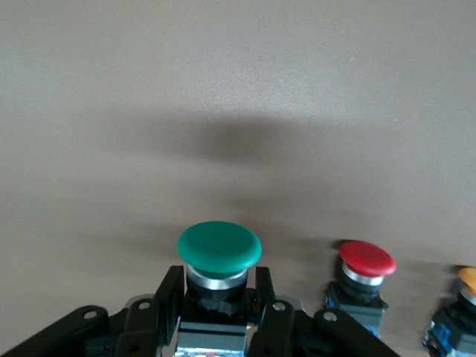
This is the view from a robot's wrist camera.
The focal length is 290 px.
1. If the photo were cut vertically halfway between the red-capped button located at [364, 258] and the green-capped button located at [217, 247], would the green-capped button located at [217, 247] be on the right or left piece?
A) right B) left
B) left
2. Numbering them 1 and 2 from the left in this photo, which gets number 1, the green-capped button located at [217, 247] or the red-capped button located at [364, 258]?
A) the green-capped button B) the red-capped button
A) the green-capped button
